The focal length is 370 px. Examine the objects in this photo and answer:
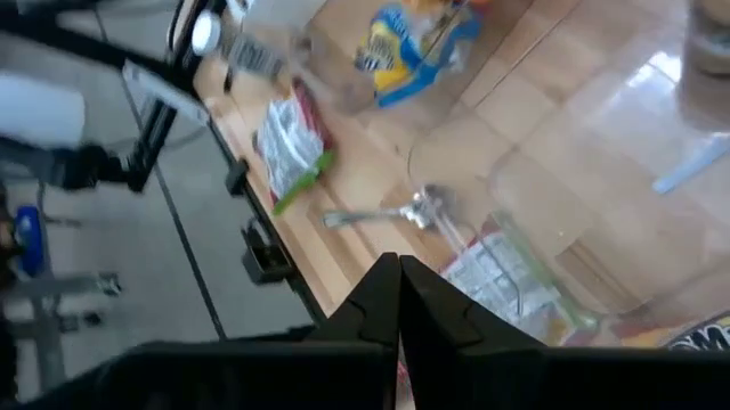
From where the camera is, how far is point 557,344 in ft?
0.843

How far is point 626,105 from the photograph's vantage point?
0.260 metres

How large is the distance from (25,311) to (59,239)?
1.436 m

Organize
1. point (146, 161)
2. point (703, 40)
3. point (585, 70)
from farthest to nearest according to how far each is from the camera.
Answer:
point (146, 161) → point (585, 70) → point (703, 40)

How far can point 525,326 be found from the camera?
25.7 centimetres

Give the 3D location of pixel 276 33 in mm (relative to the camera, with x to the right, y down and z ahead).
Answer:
(-115, -225, 477)

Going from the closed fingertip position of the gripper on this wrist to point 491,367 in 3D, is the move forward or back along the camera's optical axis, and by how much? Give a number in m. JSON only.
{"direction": "back", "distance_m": 0.063}

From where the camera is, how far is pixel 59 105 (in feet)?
11.138

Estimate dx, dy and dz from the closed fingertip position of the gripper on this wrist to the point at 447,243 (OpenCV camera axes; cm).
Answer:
(6.4, 1.5, 23.0)

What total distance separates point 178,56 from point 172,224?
84.61 inches

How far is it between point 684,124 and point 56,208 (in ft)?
15.072

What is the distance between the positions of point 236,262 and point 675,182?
2041 mm

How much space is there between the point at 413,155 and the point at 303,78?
198 millimetres

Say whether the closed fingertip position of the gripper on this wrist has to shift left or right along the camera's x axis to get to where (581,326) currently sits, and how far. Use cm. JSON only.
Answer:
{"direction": "right", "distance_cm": 14.3}

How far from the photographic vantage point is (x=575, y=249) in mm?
274

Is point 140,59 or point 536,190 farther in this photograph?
point 140,59

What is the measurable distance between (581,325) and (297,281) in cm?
31.4

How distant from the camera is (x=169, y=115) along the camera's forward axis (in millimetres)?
717

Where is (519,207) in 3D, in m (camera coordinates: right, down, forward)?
(0.126, 0.001, 0.302)

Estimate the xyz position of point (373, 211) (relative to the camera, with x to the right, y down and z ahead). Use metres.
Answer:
(0.008, 0.004, 0.396)

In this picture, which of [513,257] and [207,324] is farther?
[207,324]

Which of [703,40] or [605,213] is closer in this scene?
[703,40]

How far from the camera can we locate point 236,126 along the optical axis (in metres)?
0.577

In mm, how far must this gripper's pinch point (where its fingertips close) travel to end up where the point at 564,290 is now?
220

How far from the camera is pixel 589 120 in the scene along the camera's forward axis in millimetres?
275

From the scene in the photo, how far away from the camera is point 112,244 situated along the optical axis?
3.211m

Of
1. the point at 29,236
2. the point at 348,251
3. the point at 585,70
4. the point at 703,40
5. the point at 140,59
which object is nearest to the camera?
the point at 703,40
